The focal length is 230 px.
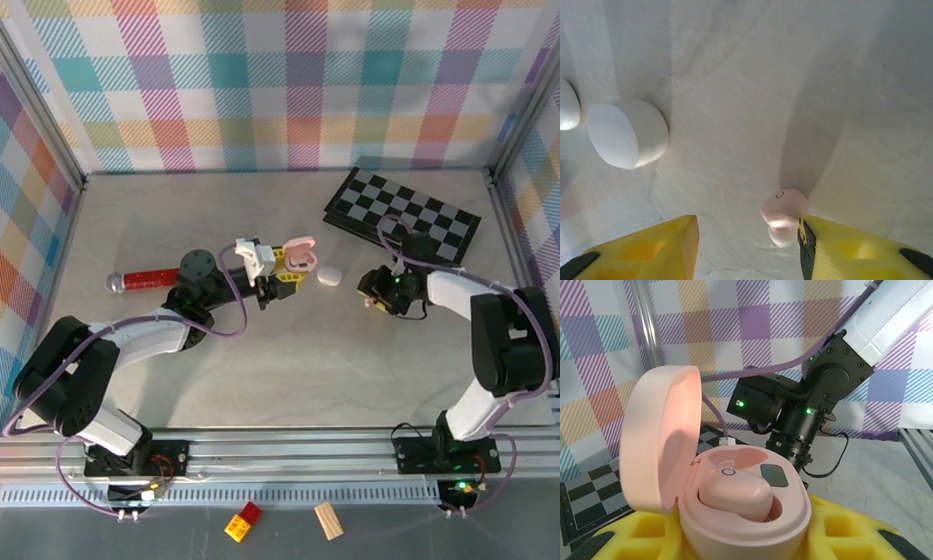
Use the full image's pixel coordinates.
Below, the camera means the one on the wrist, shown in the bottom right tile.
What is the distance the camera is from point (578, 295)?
51.8 cm

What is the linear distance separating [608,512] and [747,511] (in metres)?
0.39

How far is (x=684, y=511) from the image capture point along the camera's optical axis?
62 millimetres

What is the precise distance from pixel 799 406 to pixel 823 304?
0.41 m

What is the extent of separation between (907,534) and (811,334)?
48.1cm

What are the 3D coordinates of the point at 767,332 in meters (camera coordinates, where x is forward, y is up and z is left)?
(0.633, 0.244, -0.068)

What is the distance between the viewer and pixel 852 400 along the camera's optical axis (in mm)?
636

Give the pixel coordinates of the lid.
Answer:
(659,444)

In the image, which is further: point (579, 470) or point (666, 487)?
point (579, 470)

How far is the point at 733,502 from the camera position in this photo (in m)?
0.06

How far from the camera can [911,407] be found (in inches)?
23.57

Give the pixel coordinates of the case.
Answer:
(746, 525)

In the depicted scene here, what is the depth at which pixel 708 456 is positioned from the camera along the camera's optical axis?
0.09m

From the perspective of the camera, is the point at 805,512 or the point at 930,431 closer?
the point at 805,512

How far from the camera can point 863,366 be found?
0.25 metres

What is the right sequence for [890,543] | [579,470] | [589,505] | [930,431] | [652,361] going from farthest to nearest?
[652,361]
[930,431]
[579,470]
[589,505]
[890,543]

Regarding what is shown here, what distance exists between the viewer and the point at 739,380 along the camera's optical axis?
290mm

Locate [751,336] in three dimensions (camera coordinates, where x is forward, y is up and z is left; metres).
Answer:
(0.649, 0.240, -0.023)

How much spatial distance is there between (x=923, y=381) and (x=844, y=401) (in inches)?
7.46
